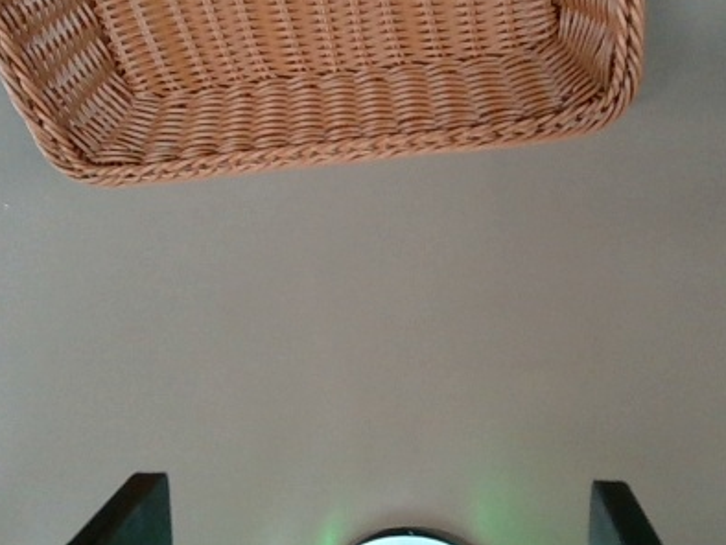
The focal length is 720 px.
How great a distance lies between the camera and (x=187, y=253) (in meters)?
0.534

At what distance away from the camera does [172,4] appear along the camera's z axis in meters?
0.428

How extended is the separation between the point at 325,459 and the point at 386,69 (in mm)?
358

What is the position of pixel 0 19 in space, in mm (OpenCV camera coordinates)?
(-190, -134, 388)

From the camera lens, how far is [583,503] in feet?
2.113

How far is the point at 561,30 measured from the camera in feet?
1.335

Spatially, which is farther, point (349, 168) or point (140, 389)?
point (140, 389)

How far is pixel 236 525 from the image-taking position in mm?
701

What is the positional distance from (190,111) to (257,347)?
0.205 metres

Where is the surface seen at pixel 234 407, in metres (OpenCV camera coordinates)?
(-0.107, 0.114, 0.616)

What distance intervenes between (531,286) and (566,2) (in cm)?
20.7

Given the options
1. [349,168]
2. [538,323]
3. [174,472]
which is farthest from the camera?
[174,472]

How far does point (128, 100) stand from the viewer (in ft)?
1.498

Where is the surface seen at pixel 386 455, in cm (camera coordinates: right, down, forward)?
(2.1, 16.0, 63.1)

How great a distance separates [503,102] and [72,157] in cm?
25.3

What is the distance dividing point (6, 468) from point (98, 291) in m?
0.240

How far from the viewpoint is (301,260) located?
52.8 cm

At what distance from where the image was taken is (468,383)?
577 millimetres

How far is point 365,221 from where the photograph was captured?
505 millimetres

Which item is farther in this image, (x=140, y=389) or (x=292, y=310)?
(x=140, y=389)

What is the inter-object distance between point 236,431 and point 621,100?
1.397 ft

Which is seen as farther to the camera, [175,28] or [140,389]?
[140,389]

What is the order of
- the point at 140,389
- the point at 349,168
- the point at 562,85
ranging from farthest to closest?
the point at 140,389 → the point at 349,168 → the point at 562,85
